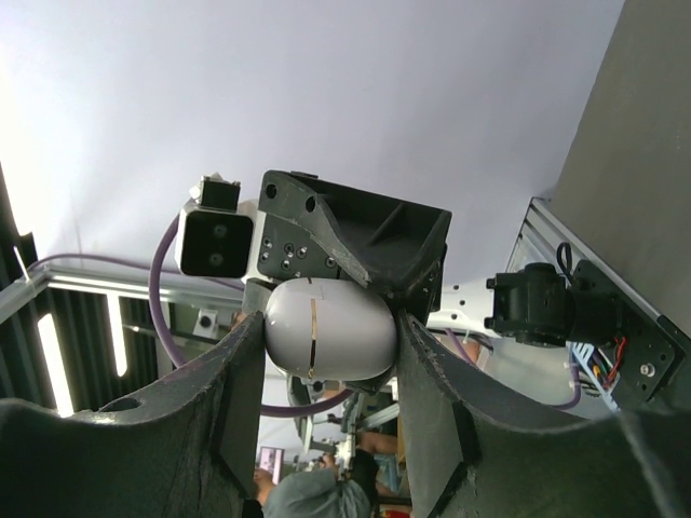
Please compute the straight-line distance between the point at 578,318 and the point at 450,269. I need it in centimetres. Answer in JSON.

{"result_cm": 37.0}

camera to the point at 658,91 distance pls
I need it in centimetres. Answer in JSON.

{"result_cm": 48.0}

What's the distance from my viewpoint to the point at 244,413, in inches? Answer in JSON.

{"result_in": 3.9}

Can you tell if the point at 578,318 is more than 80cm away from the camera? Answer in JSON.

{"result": false}

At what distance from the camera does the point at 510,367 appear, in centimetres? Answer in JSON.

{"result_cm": 76.3}

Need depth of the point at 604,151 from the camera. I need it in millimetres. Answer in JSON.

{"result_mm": 567}

